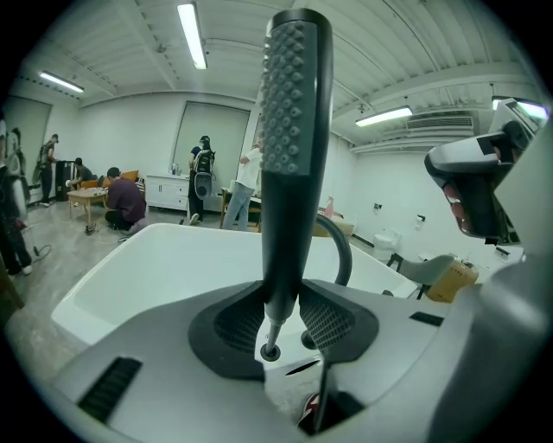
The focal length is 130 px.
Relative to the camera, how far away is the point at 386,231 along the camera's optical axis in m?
2.362

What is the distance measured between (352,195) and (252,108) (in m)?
3.633

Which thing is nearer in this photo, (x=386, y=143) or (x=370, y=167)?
(x=386, y=143)

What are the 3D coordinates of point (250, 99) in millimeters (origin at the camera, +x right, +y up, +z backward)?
(-596, 2597, -2187)

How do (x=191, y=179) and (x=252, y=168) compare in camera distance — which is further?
(x=191, y=179)

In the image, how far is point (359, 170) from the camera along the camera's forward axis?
3.444 metres

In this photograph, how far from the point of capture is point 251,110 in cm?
246.1

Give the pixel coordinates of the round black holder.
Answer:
(270,352)

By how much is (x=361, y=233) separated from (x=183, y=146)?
4.985 meters

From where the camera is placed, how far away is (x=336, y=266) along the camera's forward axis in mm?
1026

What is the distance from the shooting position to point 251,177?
5.464 ft

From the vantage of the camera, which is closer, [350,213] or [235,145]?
[235,145]

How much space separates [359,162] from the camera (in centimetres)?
342.6

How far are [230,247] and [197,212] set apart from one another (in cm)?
178.9

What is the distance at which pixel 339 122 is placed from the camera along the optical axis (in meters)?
2.592

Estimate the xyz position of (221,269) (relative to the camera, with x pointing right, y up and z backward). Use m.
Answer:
(-0.371, -0.332, -0.792)

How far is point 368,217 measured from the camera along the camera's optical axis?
316.1 centimetres

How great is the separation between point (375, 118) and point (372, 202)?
2.107 meters
